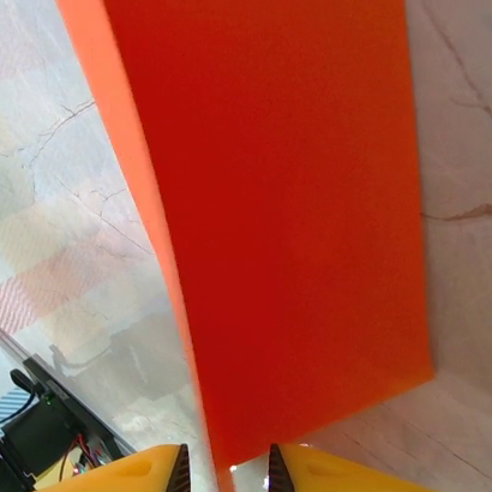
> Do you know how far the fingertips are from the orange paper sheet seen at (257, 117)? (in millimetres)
65 millimetres away.
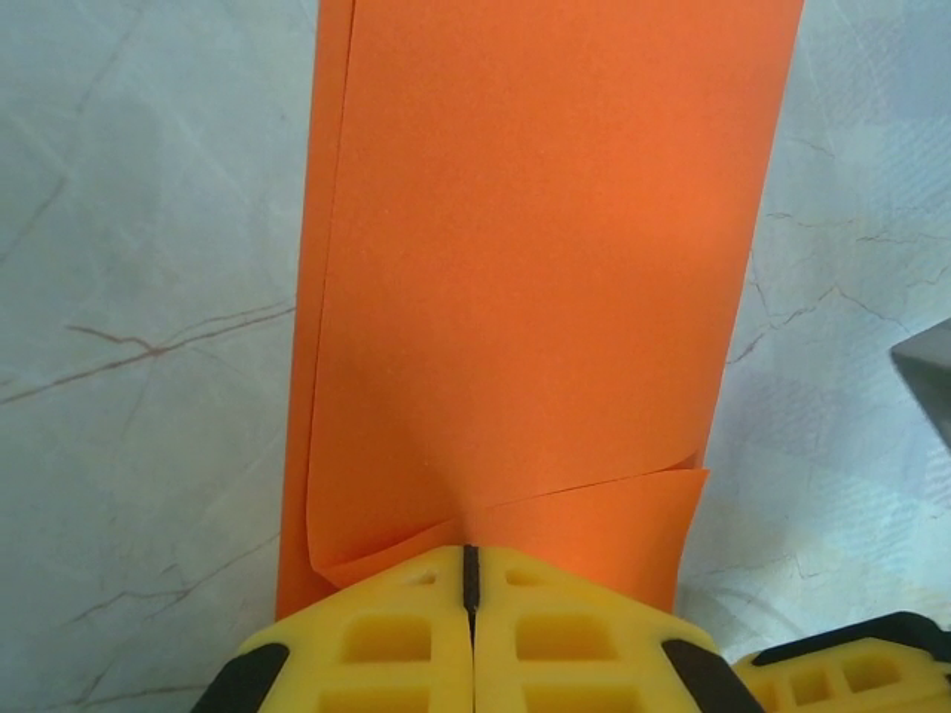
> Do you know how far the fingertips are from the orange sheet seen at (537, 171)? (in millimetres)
64 millimetres away.
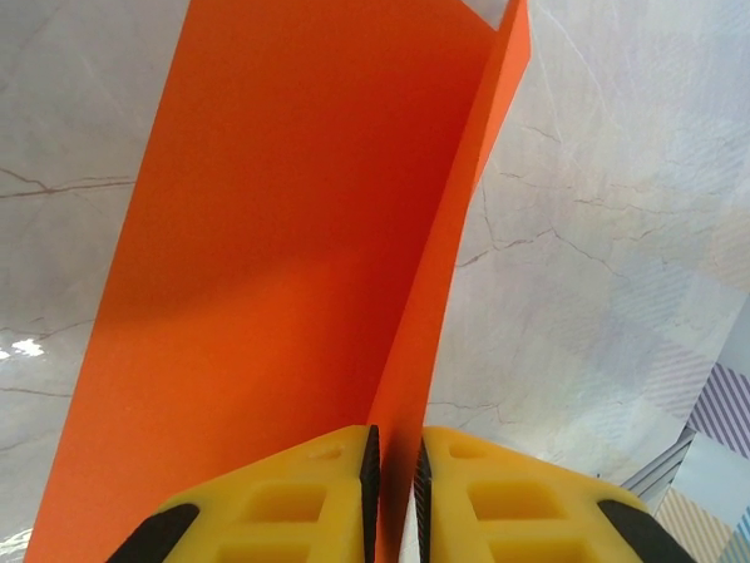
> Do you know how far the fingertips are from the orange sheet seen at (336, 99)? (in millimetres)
78 millimetres away.
